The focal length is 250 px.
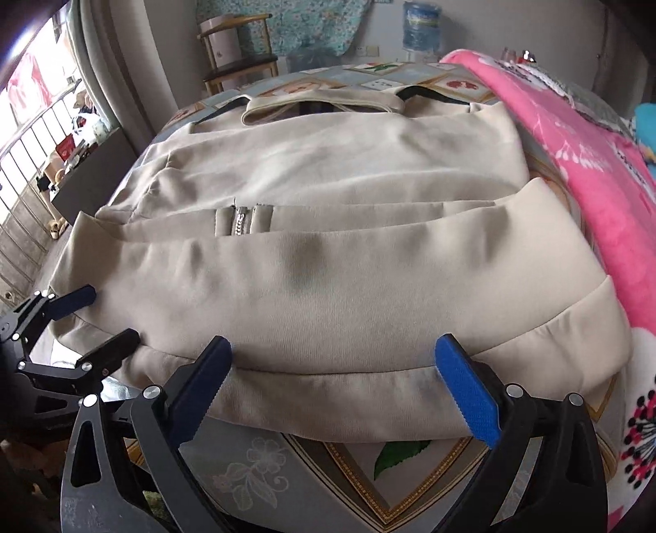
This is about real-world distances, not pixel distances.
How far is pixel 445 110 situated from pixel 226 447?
15.42 inches

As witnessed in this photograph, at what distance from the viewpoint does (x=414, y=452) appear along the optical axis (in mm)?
100

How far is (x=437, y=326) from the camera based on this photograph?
120 millimetres

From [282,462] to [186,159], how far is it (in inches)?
11.49

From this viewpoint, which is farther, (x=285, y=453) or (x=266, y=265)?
(x=266, y=265)

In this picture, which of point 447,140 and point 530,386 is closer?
point 530,386

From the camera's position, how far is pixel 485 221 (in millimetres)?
139

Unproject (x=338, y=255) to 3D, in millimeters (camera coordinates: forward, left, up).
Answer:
(148, -3, 8)

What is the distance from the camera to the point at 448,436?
97mm

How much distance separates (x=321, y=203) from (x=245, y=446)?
6.47 inches

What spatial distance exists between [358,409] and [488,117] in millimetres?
317

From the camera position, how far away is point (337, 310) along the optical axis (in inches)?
5.15

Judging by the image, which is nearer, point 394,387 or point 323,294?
point 394,387

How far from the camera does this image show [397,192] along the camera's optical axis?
0.173 metres

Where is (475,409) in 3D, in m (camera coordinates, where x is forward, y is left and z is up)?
(0.067, -0.049, -0.048)

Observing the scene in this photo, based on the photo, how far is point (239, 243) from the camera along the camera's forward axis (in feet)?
0.532

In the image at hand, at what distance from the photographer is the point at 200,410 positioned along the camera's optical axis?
0.244 feet

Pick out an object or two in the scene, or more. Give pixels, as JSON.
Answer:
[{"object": "pink flowered blanket", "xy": [594, 163]}]
